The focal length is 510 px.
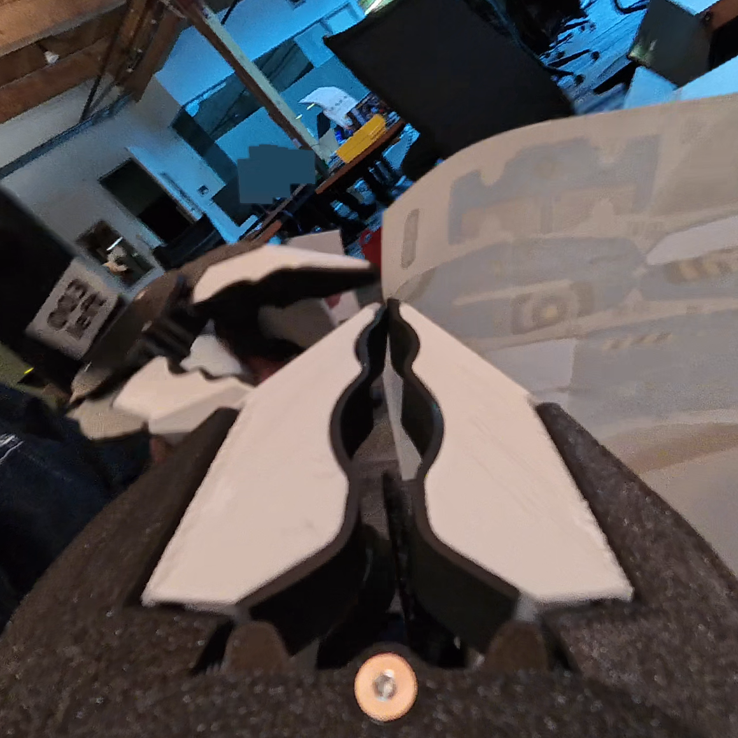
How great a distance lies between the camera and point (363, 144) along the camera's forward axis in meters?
3.04

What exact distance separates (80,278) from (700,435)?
0.30 m

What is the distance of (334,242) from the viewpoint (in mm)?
2449

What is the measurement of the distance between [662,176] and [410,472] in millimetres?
106

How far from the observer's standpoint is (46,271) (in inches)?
9.00

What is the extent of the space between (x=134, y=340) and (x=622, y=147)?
7.73 inches

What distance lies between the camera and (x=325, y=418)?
0.09 m

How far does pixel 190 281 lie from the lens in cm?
23.8

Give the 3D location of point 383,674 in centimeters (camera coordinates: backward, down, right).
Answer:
(-5.4, 3.2, 0.2)

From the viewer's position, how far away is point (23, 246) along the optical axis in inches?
8.59

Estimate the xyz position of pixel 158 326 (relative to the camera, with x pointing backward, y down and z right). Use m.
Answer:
(-0.227, -0.020, -0.091)

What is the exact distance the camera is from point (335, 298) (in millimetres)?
1439

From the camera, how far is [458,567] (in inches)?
2.67

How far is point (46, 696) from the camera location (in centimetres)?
5.7

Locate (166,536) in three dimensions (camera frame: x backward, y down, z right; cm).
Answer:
(-7.3, 2.3, -2.8)
